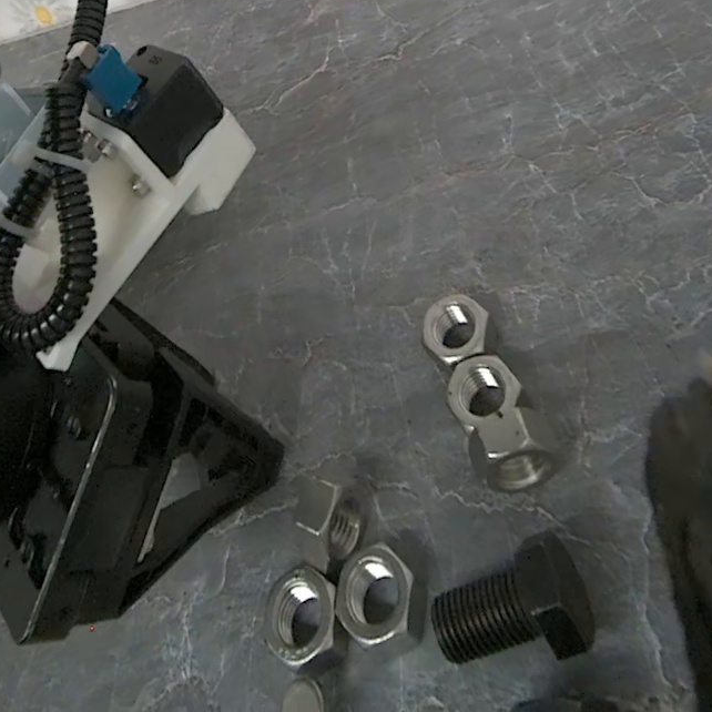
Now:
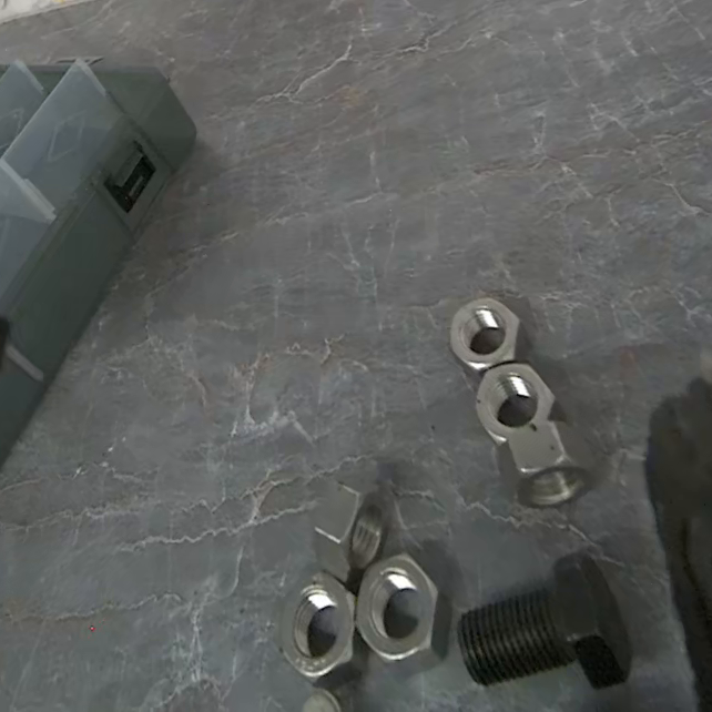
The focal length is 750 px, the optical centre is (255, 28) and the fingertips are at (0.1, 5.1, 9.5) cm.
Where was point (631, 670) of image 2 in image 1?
[594, 641]
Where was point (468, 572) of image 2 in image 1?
[442, 558]
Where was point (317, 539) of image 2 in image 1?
[299, 534]
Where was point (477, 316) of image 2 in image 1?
[448, 312]
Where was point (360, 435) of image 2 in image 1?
[340, 432]
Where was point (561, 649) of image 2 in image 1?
[528, 624]
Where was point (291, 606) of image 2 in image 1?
[275, 600]
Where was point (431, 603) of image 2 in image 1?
[407, 589]
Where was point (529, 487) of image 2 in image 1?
[496, 472]
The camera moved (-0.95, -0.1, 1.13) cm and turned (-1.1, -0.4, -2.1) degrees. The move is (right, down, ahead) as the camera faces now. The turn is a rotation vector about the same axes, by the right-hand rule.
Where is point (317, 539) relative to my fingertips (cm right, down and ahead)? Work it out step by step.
Match in image 1: (299, 534)
Lens distortion: small
Corrected for the turn = (299, 534) rotated by (1.1, 0.4, 2.1) degrees = (286, 515)
Shift in x = 286 - 317 = -31 px
Pixels from centre = 286 - 255 = 31 px
Depth = (focal length · move right - pixels from centre · move ahead) / shift = (750 · (-0.95) - 31 · 1.13) / (-31) = (-712.5 - 35.03) / (-31) = -747.53 / (-31) = 24.1 cm
Right of the camera ≈ 2.0 cm
Down from the camera ≈ 15.4 cm
Offset = (right, down, depth) - fingertips = (2.0, 15.4, 24.1) - (0.1, 5.1, 9.5) = (1.9, 10.3, 14.6) cm
Would closing now pinch that exact spot? no
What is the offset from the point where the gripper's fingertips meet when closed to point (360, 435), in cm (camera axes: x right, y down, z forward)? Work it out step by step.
Match in image 1: (340, 432)
Lens distortion: small
Corrected for the turn = (340, 432) rotated by (1.1, 0.4, 2.1) degrees = (330, 417)
Shift in x = 330 - 360 = -30 px
Pixels from centre = 330 - 255 = 75 px
Depth = (focal length · move right - pixels from centre · move ahead) / shift = (750 · (-0.95) - 75 · 1.13) / (-30) = (-712.5 - 84.75) / (-30) = -797.25 / (-30) = 26.6 cm
Right of the camera ≈ 3.7 cm
Down from the camera ≈ 13.5 cm
Offset = (right, down, depth) - fingertips = (3.7, 13.5, 26.6) - (0.1, 5.1, 9.5) = (3.6, 8.4, 17.1) cm
Would closing now pinch that exact spot? no
